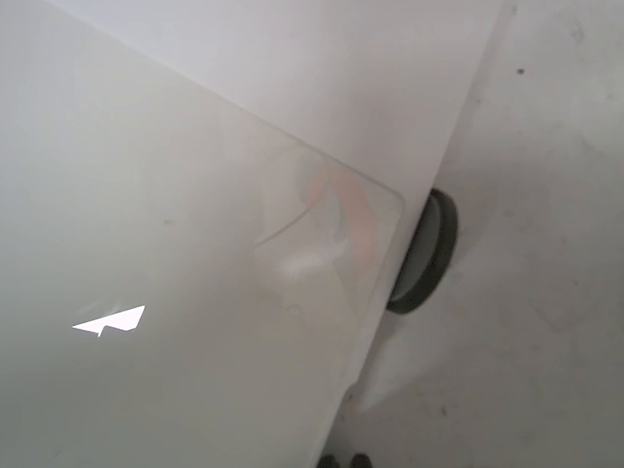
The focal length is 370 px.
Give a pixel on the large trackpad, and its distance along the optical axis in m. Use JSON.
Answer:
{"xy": [96, 193], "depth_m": 0.096}

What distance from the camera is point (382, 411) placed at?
9.3 centimetres

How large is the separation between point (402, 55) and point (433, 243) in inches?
1.82

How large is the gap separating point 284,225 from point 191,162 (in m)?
0.027

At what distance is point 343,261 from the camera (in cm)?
9.9

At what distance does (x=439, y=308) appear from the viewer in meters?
0.093

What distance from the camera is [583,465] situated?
0.259 feet

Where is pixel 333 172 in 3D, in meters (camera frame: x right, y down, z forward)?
(0.006, -0.015, 0.099)

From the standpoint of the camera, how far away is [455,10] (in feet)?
0.322

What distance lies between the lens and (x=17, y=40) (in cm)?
10.2

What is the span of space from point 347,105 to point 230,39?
3.3 cm

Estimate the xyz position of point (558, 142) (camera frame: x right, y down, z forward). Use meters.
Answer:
(0.062, -0.021, 0.090)

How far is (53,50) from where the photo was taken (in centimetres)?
10.1

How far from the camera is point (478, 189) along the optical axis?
0.306 ft

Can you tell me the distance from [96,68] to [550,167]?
0.115 m
